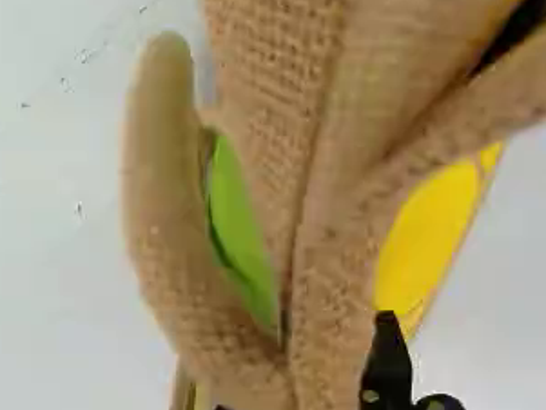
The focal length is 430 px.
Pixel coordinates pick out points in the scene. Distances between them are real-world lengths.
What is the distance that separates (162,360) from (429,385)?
0.299 meters

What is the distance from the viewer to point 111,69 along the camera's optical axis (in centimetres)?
33.1

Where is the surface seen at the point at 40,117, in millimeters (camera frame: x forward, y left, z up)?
(355, 169, 64)

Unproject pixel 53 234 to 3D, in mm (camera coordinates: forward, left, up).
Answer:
(414, 189, -28)

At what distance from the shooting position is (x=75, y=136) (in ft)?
1.185

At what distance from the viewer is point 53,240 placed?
41.7 cm

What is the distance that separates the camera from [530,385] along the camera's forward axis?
0.459m

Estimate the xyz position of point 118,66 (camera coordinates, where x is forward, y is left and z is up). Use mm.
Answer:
(329, 105, 96)

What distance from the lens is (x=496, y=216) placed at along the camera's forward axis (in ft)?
1.141

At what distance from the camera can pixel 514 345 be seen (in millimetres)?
428

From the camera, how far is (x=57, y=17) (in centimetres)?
31.6

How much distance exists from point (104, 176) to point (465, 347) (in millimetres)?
386

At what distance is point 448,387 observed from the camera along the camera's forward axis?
0.470 m

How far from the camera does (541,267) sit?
1.220 ft
